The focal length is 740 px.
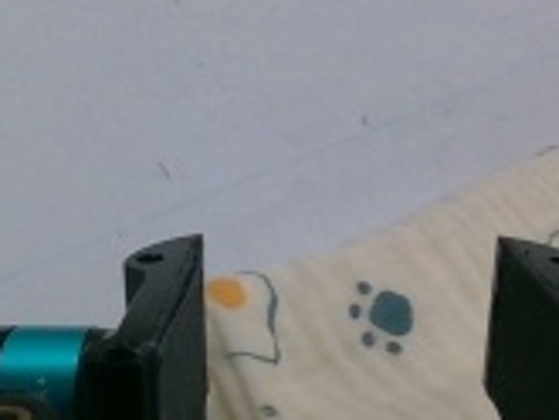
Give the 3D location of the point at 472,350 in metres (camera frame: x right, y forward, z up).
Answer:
(0.041, 0.154, -0.030)

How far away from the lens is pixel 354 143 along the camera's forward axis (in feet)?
0.709

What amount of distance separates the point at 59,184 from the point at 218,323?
0.065 meters

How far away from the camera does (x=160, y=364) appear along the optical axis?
7.3 centimetres

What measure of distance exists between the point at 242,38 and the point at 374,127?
0.165ft

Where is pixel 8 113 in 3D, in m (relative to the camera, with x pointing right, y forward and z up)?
(-0.070, 0.192, 0.025)

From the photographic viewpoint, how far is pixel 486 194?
0.610 feet

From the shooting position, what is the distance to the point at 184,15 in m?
0.234

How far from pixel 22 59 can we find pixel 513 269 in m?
0.157

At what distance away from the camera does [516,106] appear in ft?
0.809

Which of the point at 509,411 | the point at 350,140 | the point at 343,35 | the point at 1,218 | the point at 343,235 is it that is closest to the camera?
the point at 509,411

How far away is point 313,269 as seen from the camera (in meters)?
0.159

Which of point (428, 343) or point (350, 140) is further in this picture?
point (350, 140)

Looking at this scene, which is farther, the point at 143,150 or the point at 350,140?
the point at 350,140

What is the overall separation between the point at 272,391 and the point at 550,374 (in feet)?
0.203

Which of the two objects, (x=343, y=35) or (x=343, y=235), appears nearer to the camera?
(x=343, y=235)

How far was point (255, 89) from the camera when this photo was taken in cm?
22.0

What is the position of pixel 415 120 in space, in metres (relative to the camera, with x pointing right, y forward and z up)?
(0.042, 0.229, 0.027)

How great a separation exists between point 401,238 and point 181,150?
65 millimetres

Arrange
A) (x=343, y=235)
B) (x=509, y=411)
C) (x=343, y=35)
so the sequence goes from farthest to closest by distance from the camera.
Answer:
(x=343, y=35)
(x=343, y=235)
(x=509, y=411)

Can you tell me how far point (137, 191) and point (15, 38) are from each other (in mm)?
62

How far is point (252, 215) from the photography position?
0.623 ft

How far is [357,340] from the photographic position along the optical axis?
0.151m
